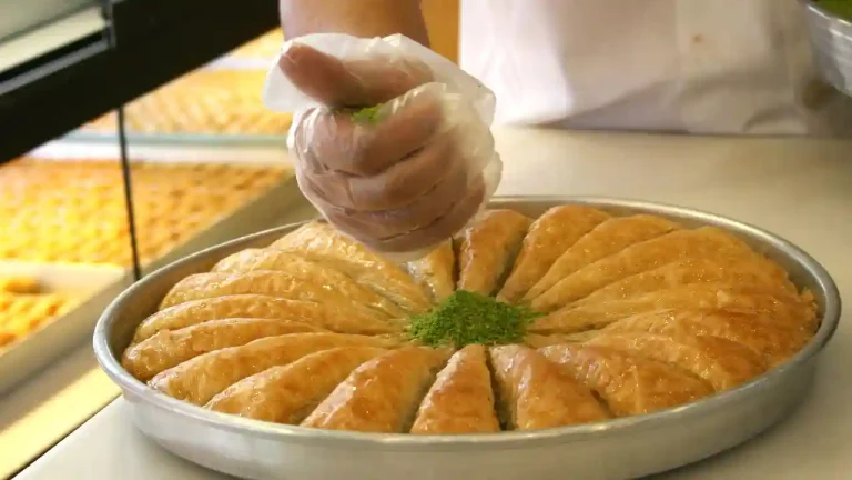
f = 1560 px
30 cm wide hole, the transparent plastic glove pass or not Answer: Yes.
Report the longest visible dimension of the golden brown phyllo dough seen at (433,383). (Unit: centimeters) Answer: About 34.7 cm.
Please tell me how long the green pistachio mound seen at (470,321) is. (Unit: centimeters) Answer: Looks like 6.7 cm.
